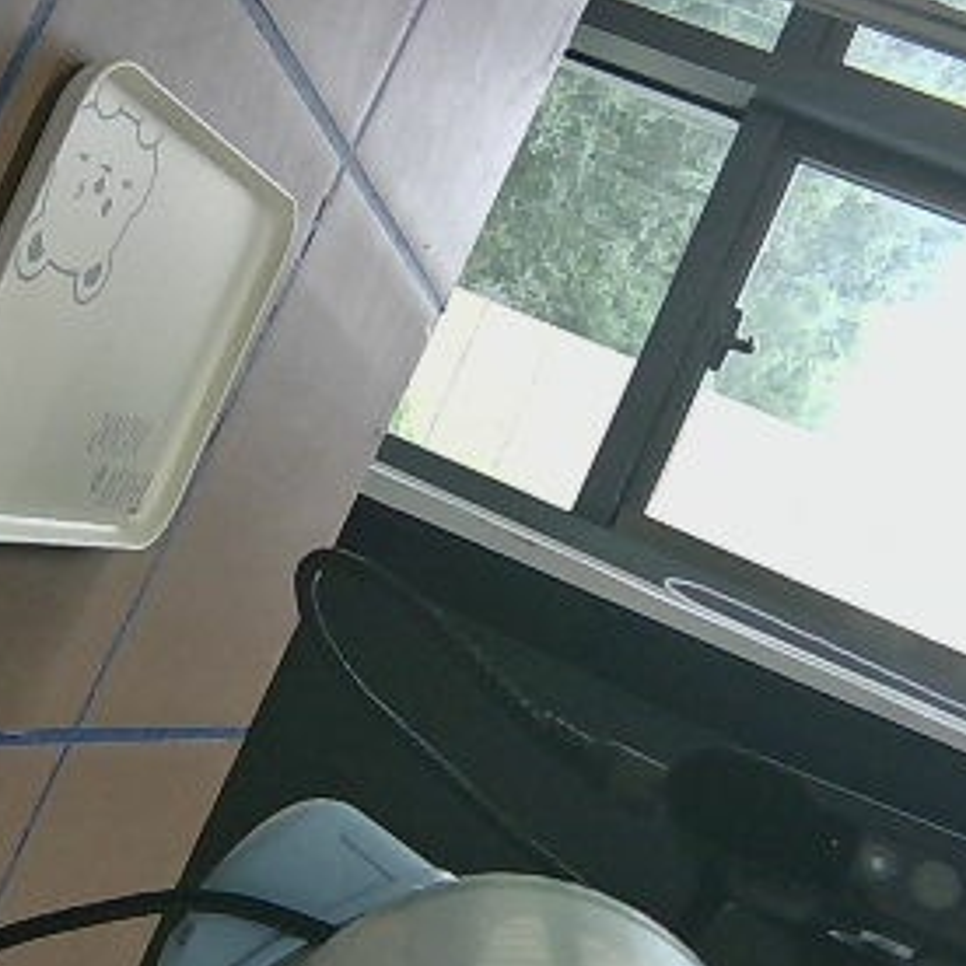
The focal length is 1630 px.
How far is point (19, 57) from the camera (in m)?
0.632
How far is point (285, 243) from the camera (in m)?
0.957
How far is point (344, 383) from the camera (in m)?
1.225
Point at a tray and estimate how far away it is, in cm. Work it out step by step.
Pixel: (117, 313)
Edge pixels: (14, 539), (198, 123)
Apparent size = √((198 - 14)² + (539 - 123)²) = 455 px
Physical size ≈ 22.1 cm
Depth = focal length · physical size / apparent size = 1630 · 22.1 / 455 = 79.2 cm
